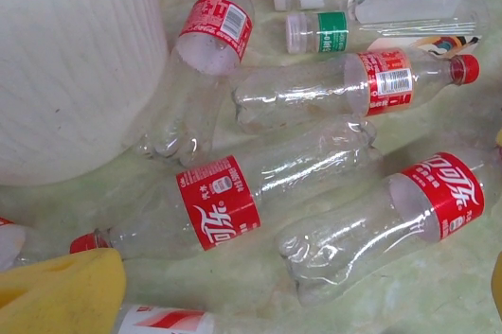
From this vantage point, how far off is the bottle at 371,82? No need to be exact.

33 cm

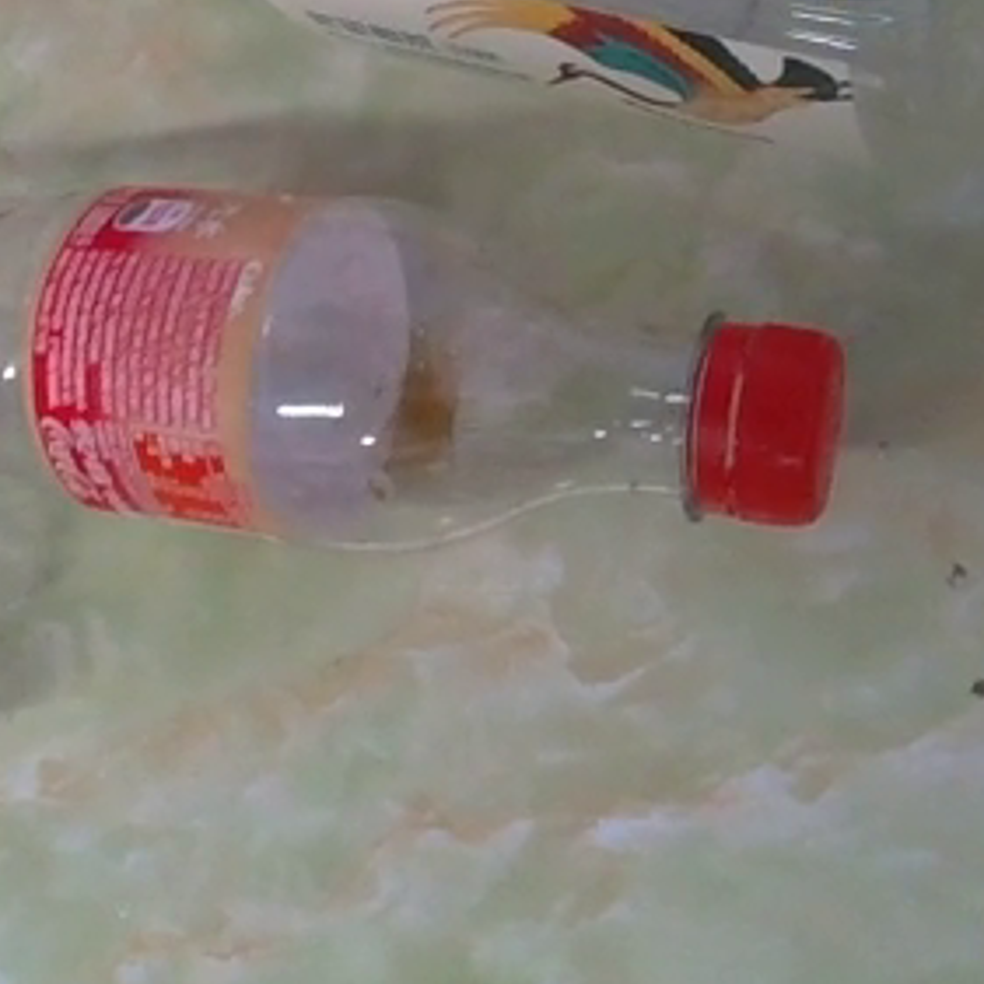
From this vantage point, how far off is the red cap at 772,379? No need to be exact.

19 cm

